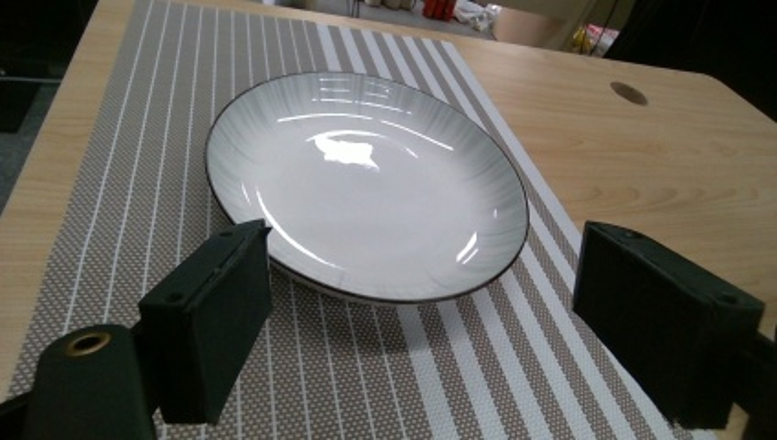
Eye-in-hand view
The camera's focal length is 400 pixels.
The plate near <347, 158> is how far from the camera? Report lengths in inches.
10
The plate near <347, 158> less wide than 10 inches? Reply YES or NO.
YES.
